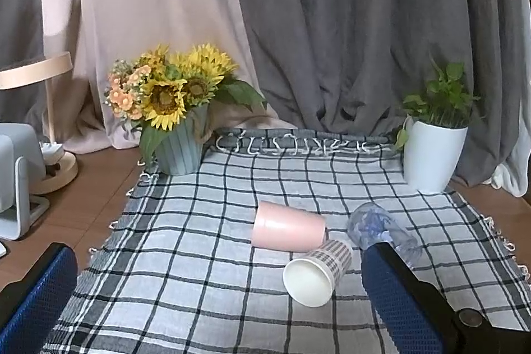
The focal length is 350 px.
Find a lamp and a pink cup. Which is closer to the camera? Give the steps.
Lamp: at (44, 69), depth ≈ 60.9 cm
Pink cup: at (280, 228), depth ≈ 49.1 cm
Compare the depths: 49.1 < 60.9
Closer to the camera: pink cup
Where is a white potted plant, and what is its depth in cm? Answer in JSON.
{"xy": [433, 132], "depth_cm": 57.4}
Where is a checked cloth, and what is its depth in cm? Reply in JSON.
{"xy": [181, 322], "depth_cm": 39.7}
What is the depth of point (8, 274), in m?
0.463
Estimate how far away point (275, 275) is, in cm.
47.0
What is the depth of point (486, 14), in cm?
50.7
